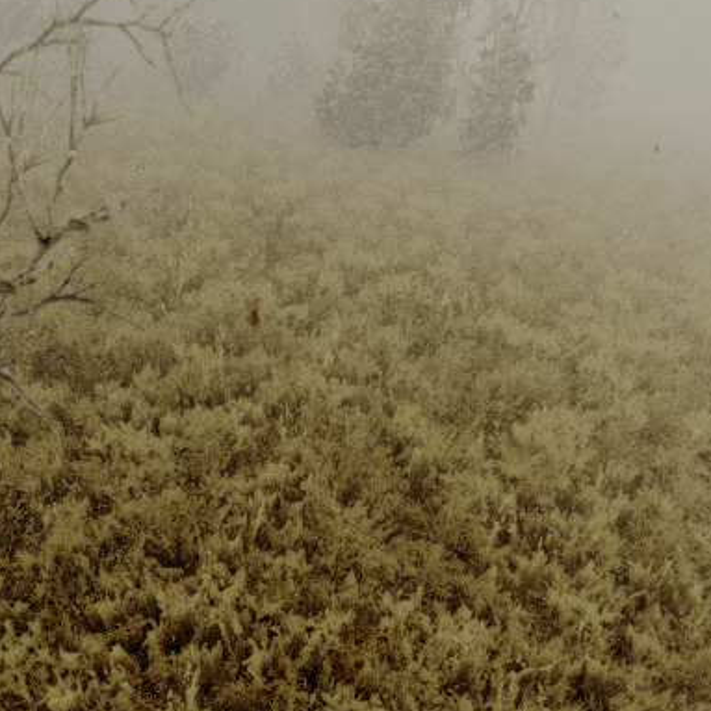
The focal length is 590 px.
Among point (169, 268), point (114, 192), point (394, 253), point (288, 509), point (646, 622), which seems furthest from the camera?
point (114, 192)

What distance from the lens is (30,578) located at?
350cm

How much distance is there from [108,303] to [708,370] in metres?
7.36

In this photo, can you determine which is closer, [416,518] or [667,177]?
[416,518]

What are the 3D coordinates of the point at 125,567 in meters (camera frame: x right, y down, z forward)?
(-1.58, 1.45, 3.82)

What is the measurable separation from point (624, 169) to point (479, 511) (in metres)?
17.5

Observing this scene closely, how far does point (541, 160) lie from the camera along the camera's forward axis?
66.0 feet

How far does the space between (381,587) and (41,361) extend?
179 inches

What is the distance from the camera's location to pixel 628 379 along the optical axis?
6.87 meters

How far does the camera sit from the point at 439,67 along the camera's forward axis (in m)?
18.9

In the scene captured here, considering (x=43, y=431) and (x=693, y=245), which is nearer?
(x=43, y=431)

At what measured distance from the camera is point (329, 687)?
10.6ft

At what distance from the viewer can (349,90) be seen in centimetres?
1975

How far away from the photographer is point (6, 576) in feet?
11.6

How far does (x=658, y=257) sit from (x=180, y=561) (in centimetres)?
995

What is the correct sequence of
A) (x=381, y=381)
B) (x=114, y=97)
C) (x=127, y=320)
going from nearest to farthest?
(x=127, y=320)
(x=381, y=381)
(x=114, y=97)

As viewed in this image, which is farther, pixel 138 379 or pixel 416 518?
pixel 138 379

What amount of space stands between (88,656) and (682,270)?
35.8ft

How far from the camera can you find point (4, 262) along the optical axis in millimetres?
7860

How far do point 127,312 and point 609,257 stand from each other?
9077 mm

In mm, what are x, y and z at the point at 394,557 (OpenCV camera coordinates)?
(252, 1362, 3878)

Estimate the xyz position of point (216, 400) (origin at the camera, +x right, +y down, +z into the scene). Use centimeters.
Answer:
(-146, 48, 607)

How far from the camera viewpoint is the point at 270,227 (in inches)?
392
